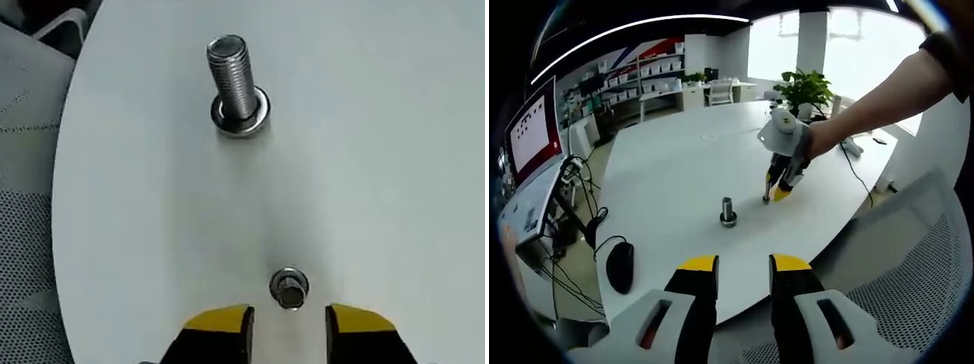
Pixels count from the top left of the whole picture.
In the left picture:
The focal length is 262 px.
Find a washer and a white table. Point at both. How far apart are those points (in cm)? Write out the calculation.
Washer: pixel (289, 288), depth ≈ 12.7 cm
White table: pixel (461, 118), depth ≈ 17.2 cm
Offset across the image ≈ 18.4 cm
Depth offset = 17.2 − 12.7 = 4.5 cm
Distance = √(offset across the image² + depth offset²) = √(18.4² + 4.5²) = 18.9 cm
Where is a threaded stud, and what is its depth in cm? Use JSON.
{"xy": [235, 84], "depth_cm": 13.0}
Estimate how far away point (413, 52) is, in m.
0.191
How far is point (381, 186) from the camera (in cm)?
15.8
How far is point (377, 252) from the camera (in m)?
0.147
